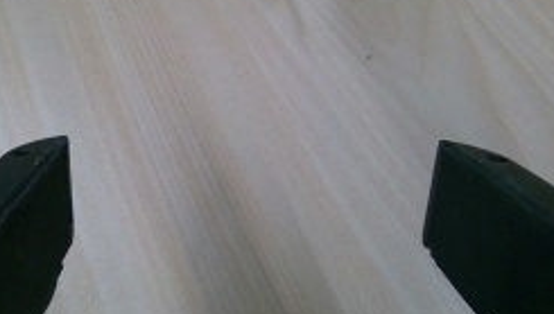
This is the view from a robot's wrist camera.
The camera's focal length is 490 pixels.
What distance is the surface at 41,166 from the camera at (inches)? 3.1 inches
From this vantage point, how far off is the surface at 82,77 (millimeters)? 176 millimeters
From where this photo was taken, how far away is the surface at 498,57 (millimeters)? 184 millimeters
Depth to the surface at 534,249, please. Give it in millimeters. 78 millimeters
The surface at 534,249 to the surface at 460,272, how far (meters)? 0.019 meters
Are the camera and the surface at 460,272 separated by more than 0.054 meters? yes
